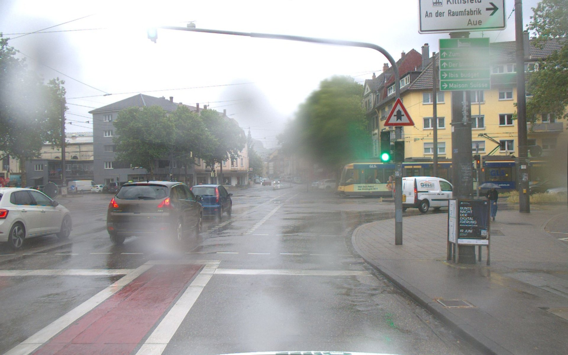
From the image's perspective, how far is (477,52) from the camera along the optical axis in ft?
31.6

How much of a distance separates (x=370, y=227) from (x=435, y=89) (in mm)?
8235

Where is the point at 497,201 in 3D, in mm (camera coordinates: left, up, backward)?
(-8645, -1069, -19764)

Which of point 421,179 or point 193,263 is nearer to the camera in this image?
point 193,263

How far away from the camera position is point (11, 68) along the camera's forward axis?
1643 inches

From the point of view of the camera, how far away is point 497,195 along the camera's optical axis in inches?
781

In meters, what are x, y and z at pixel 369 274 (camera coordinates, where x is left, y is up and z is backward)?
(-1.45, -1.70, -8.59)

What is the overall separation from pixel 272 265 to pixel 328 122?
173 ft

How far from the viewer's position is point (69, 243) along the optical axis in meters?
12.8

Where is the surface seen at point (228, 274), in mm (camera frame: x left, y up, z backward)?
(1025, -1626, -8124)

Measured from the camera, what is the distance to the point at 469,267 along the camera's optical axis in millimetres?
9064

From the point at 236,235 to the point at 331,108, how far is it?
162 ft

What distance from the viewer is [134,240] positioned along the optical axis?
37.3 ft

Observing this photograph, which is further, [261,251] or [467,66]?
[261,251]

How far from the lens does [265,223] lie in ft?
62.4

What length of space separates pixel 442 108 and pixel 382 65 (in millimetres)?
1519

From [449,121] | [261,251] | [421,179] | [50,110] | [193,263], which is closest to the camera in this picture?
[193,263]

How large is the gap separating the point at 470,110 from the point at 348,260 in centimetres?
387

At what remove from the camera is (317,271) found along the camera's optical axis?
28.7 ft

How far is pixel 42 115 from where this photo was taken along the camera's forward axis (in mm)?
72496

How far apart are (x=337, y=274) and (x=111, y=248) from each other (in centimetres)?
585

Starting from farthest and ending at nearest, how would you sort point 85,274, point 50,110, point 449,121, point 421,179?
1. point 50,110
2. point 421,179
3. point 449,121
4. point 85,274

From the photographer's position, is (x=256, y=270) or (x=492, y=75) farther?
(x=492, y=75)
